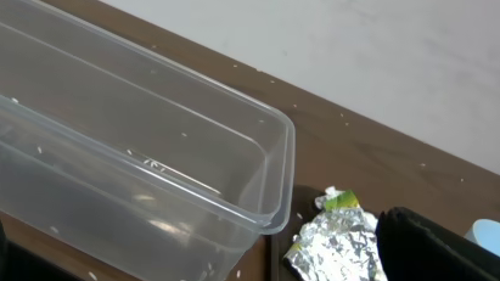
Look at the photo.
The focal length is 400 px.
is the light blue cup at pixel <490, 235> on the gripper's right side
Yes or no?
Yes

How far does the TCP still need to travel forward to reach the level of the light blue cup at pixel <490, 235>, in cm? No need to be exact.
Around 15 cm

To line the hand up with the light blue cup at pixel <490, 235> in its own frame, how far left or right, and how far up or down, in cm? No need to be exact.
23 cm to the right, 16 cm down

